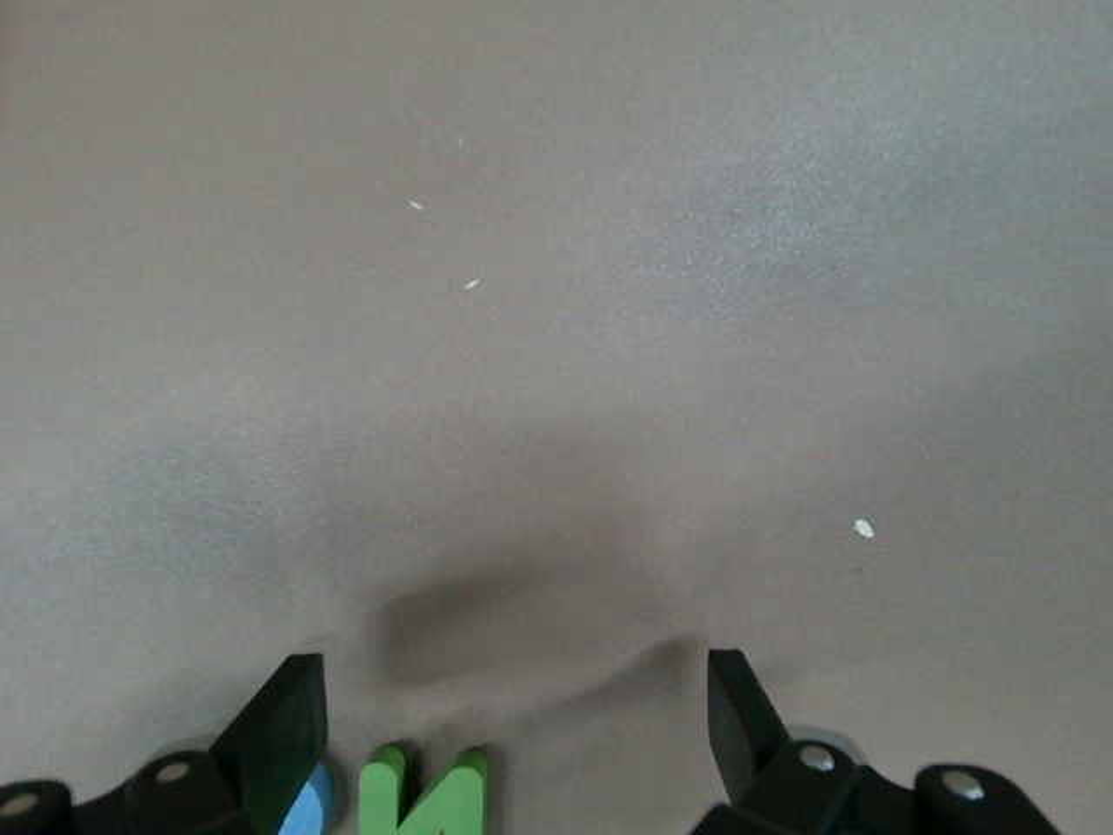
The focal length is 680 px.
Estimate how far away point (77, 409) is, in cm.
16.1
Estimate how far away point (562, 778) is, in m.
0.17
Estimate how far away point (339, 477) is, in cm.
16.1
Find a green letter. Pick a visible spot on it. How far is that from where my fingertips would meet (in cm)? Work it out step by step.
Where the fingertips would meet: at (516, 665), depth ≈ 16.4 cm
Green letter: at (449, 808), depth ≈ 15.8 cm
Ahead = object depth - fingertip depth = 15.8 - 16.4 = -0.6 cm
Right of the fingertips ≈ -1.5 cm
Down from the fingertips ≈ 3.2 cm
Distance = sqrt(ahead^2 + right^2 + down^2) = sqrt((-0.6)^2 + (-1.5)^2 + 3.2^2) = 3.6 cm
